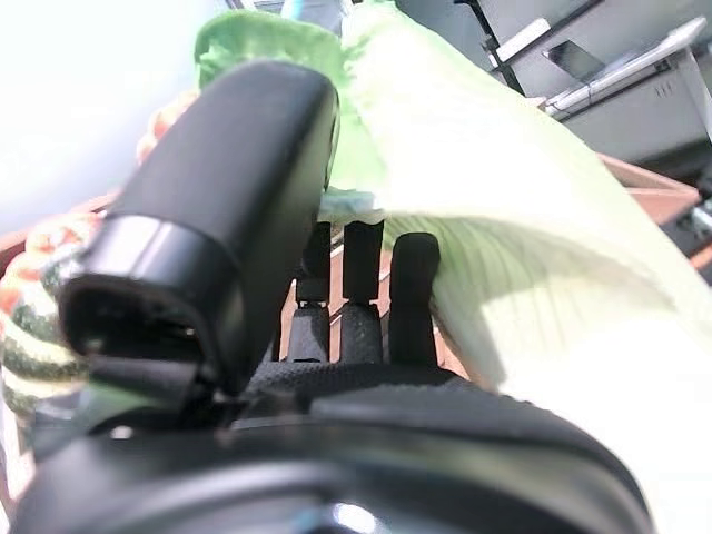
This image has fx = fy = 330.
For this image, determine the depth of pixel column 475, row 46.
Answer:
166.5 centimetres.
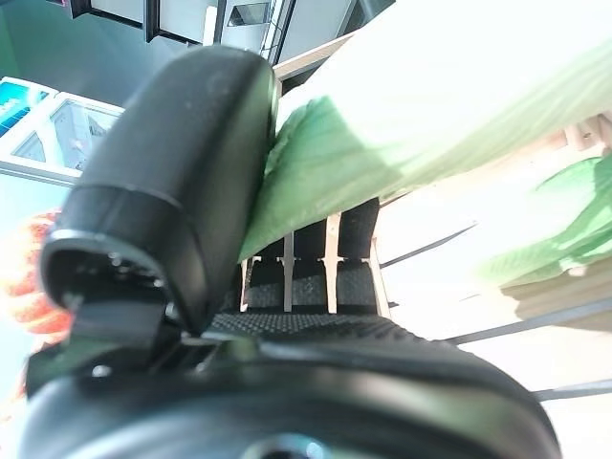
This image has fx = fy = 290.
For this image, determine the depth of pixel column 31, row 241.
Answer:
32.7 centimetres.
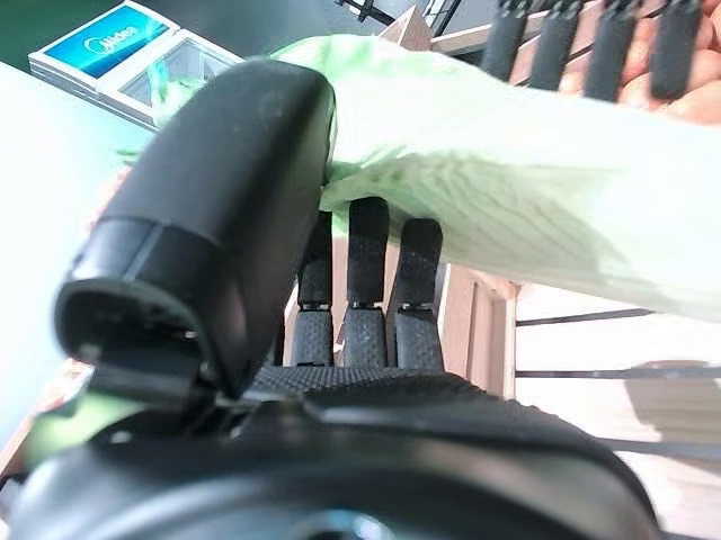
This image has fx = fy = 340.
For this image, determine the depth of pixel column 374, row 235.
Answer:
12.4 centimetres.
